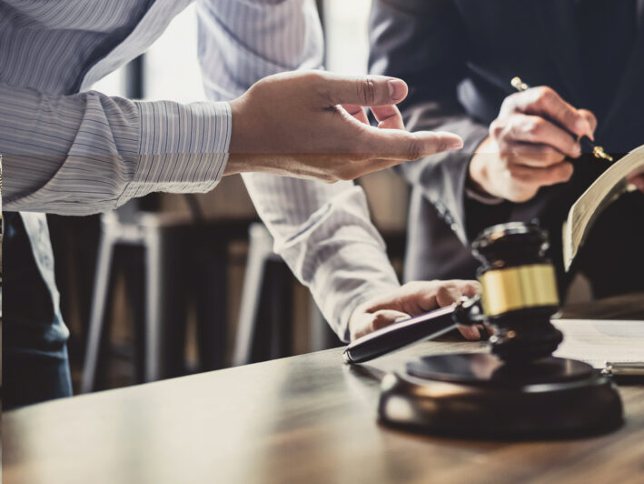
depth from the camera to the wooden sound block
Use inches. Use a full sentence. The wooden sound block has a depth from the camera of 20.3 inches.
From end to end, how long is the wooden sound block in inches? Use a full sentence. The overall length of the wooden sound block works out to 4.6 inches.
